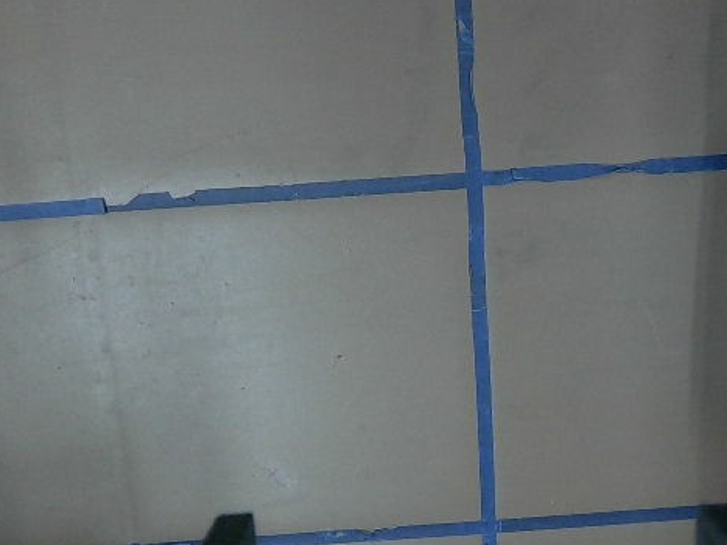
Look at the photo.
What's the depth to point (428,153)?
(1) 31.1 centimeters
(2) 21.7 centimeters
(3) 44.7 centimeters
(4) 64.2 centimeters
3
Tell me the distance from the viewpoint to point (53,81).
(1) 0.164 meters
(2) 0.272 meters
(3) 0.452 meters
3
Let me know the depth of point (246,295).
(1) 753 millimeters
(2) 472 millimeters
2
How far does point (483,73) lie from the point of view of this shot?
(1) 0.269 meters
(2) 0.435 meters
2
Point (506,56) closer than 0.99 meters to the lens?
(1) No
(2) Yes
2
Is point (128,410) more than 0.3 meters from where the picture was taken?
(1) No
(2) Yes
2
